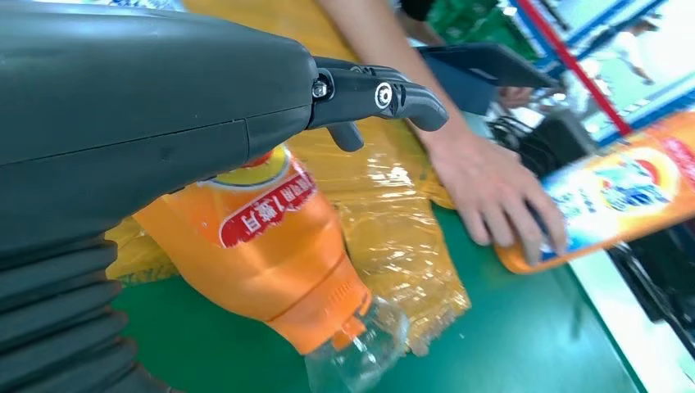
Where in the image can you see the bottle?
(271,262)

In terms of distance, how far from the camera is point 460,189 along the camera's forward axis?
399 millimetres

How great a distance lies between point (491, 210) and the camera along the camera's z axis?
387 millimetres

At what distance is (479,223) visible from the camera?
39.4cm

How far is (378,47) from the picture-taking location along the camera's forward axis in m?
0.434
